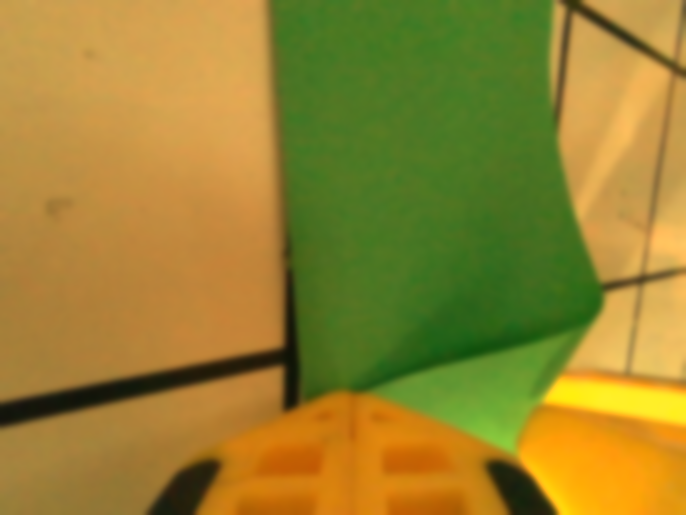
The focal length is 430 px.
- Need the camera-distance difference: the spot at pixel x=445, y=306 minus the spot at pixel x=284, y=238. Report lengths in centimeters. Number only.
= 2.4
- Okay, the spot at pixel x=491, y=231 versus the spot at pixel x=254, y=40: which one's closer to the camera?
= spot at pixel x=254, y=40
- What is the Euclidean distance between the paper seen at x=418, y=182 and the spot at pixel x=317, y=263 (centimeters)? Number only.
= 3.3
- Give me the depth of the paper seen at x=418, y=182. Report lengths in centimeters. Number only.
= 10.3
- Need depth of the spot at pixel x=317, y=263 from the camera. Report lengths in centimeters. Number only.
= 9.1
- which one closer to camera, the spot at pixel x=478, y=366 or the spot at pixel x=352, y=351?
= spot at pixel x=352, y=351
